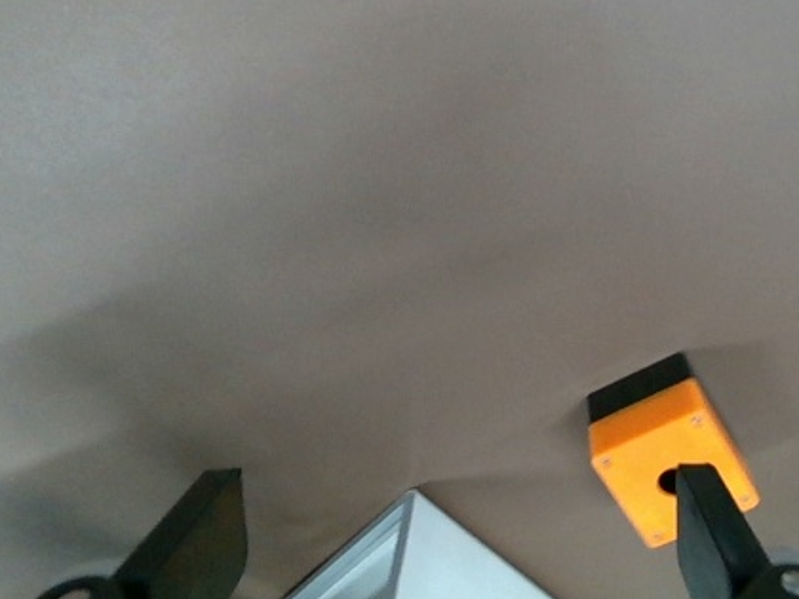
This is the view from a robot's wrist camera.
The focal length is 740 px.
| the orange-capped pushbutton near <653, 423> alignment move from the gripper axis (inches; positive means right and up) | 4, -4 |
